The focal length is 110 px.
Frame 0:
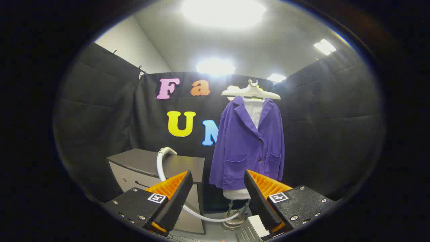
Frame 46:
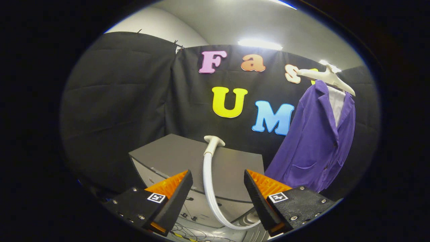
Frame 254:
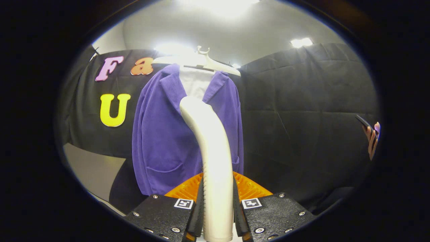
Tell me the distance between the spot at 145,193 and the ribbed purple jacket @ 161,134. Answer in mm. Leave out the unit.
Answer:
316
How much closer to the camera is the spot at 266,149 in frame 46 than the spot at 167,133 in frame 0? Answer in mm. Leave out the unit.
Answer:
156
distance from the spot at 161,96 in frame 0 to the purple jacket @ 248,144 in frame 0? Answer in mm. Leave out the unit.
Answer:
1117
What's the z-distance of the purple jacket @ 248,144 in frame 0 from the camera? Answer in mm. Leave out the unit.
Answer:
572
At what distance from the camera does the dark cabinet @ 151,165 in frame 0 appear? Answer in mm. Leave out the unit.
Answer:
438
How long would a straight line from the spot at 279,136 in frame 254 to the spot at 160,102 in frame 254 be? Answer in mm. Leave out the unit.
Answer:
696
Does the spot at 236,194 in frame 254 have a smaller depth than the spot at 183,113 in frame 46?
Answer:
yes
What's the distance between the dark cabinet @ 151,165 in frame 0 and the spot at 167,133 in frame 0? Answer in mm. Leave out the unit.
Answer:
703
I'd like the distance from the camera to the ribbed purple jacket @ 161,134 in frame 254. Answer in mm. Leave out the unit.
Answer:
296
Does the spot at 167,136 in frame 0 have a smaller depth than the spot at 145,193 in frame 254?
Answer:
no
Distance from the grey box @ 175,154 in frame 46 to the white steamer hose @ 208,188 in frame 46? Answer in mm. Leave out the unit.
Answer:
254
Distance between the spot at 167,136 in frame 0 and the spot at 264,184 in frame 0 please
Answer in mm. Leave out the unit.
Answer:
1161
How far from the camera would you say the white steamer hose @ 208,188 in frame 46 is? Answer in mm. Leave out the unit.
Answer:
243
